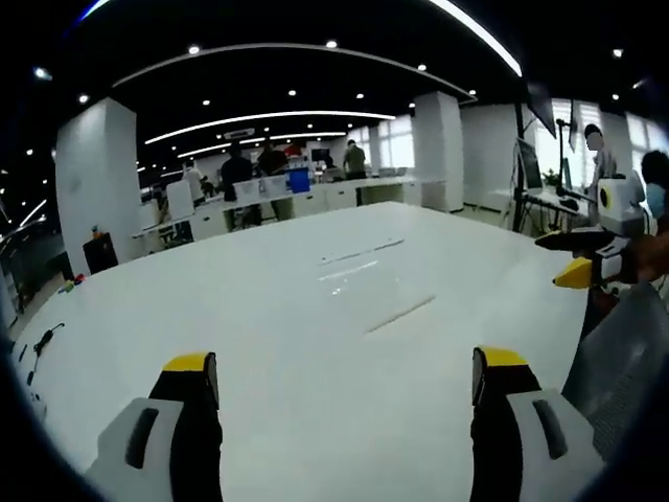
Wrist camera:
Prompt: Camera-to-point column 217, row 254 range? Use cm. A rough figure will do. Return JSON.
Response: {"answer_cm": 72}

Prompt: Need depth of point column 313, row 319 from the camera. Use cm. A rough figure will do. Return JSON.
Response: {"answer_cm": 37}

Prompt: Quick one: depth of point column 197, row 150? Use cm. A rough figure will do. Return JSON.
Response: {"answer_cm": 482}

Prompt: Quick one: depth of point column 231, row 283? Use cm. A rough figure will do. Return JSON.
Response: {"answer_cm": 51}

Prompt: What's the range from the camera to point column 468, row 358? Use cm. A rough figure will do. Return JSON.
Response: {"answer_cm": 24}

